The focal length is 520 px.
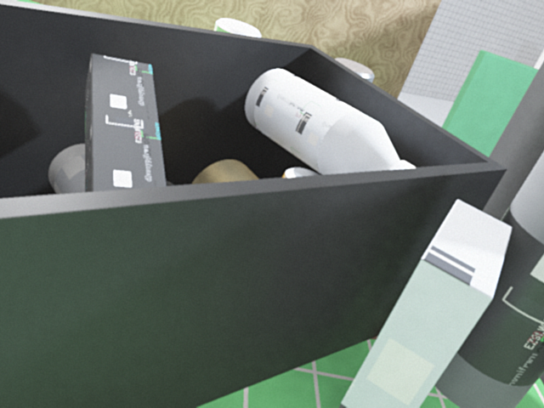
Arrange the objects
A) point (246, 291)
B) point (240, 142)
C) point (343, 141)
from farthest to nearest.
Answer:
1. point (240, 142)
2. point (343, 141)
3. point (246, 291)

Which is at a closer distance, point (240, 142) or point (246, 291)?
point (246, 291)

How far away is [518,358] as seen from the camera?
15.05 inches

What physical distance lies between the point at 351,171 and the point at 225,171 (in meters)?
0.113

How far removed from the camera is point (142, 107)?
0.383 m

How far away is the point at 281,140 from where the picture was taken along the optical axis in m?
0.479

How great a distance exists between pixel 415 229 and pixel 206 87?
25.1cm

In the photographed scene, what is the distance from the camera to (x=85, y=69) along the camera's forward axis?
1.425 feet

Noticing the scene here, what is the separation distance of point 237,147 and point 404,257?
253 millimetres

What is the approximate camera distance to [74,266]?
0.715ft

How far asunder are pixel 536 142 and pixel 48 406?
0.979m

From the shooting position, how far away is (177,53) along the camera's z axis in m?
0.473

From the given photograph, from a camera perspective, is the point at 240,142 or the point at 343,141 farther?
the point at 240,142

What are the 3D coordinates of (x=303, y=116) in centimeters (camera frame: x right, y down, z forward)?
(2.8, -7.6, 45.1)

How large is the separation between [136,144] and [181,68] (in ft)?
0.507

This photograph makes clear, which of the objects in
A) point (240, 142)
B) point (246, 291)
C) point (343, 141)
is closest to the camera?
point (246, 291)

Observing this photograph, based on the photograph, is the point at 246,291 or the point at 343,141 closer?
the point at 246,291

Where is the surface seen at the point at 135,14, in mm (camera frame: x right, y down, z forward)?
(-249, -347, 968)

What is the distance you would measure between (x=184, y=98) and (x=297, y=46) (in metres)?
0.133

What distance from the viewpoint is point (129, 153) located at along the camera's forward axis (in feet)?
1.141

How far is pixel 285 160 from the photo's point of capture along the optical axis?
1.995 ft

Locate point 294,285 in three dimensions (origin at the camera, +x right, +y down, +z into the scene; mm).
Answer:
(14, 51, 327)

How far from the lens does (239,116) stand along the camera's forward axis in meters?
0.557
